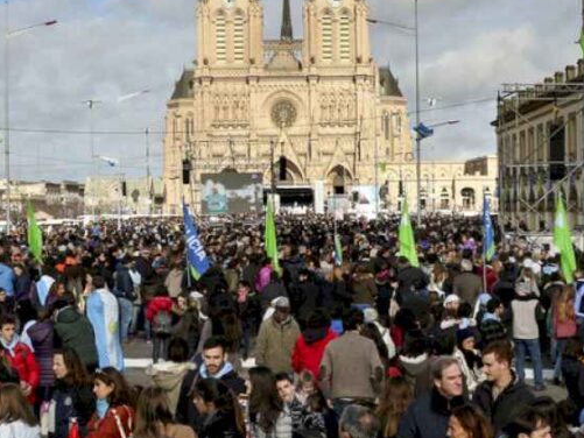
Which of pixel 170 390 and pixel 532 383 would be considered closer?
pixel 170 390

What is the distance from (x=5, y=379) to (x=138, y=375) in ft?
30.4

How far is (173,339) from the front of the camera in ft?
29.4

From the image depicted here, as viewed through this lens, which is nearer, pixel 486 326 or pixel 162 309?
pixel 486 326

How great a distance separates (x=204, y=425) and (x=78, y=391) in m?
2.02

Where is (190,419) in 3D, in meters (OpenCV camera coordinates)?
(-0.76, 1.51, 8.83)

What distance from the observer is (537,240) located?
34633mm

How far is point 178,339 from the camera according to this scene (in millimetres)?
8895

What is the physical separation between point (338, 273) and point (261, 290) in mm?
1366

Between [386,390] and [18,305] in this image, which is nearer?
[386,390]

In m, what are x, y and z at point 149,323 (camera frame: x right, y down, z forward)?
(-2.24, 1.65, 18.68)

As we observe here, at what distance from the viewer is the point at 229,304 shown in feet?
51.2

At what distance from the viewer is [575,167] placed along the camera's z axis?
34631mm

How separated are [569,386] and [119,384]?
3.90 m

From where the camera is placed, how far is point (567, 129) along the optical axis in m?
44.3

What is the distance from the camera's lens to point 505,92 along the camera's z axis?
109 feet

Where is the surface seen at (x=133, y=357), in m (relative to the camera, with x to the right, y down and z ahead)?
(-2.71, 2.37, 20.31)

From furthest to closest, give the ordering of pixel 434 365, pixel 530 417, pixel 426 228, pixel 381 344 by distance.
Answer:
pixel 426 228, pixel 381 344, pixel 434 365, pixel 530 417

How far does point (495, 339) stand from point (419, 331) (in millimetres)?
2805

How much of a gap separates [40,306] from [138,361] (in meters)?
3.83

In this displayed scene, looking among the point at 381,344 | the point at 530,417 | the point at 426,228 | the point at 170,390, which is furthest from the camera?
the point at 426,228

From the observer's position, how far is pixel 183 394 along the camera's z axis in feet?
30.0

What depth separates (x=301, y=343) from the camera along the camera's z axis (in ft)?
36.4
